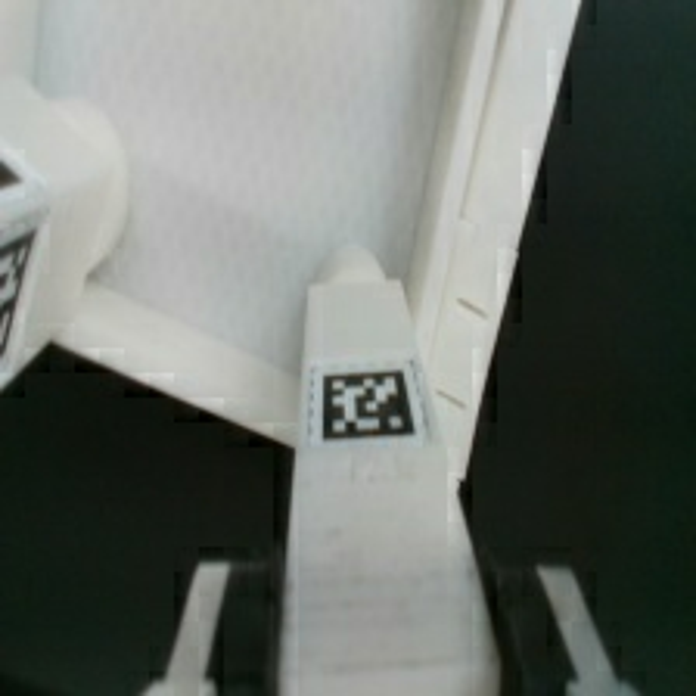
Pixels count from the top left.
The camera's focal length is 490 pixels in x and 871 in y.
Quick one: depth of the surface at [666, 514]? Around 22.7cm.
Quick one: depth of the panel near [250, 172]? Around 18.7cm.
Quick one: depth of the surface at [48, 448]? Around 20.0cm.
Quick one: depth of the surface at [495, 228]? Around 17.0cm.
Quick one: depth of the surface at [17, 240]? Around 11.0cm.
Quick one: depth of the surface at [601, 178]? Around 20.0cm.
